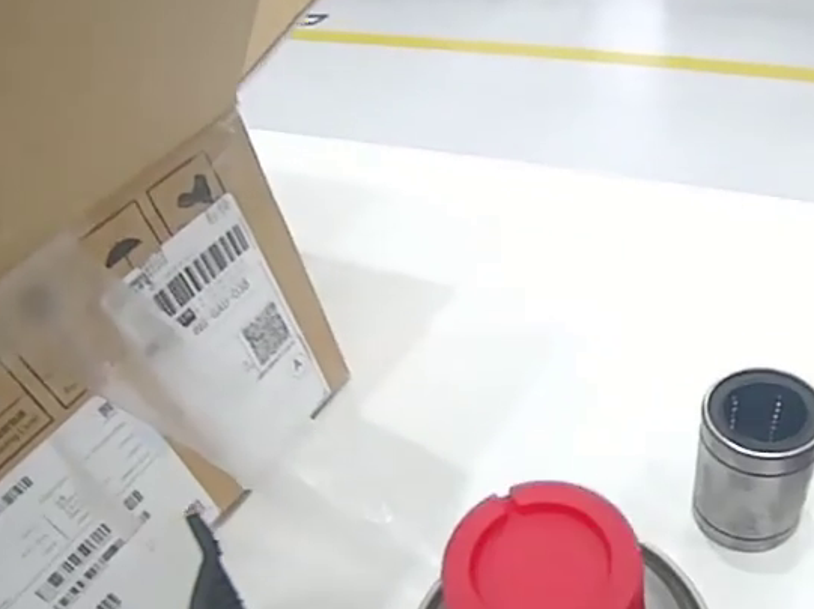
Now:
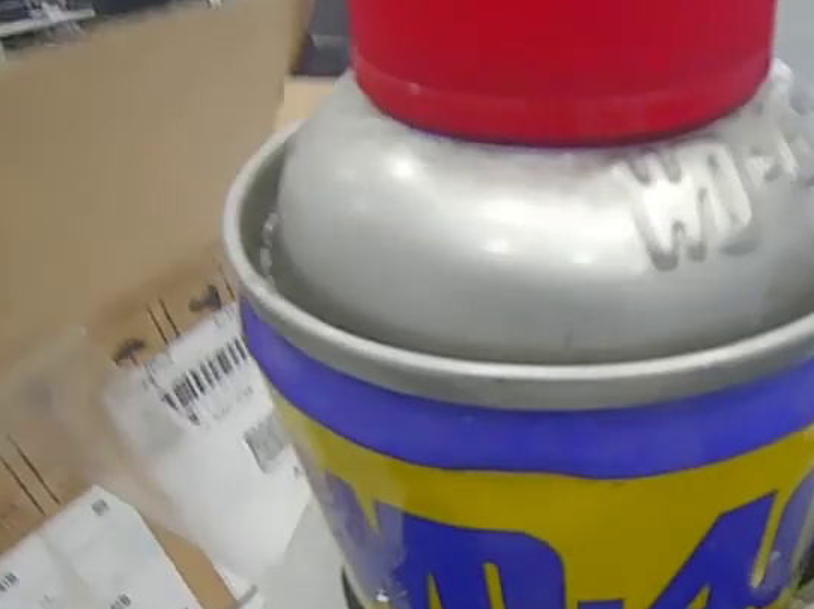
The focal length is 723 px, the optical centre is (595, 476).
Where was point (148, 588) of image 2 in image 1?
[158, 483]
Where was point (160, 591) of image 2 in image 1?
[169, 486]
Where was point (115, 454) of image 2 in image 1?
[116, 358]
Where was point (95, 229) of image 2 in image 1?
[77, 134]
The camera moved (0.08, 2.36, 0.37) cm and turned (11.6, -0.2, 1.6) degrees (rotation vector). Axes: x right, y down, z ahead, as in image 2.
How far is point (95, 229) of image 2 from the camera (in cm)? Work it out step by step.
Same point in image 1: (77, 134)
Lens distortion: too large to triangulate
Depth ≈ 22.2 cm
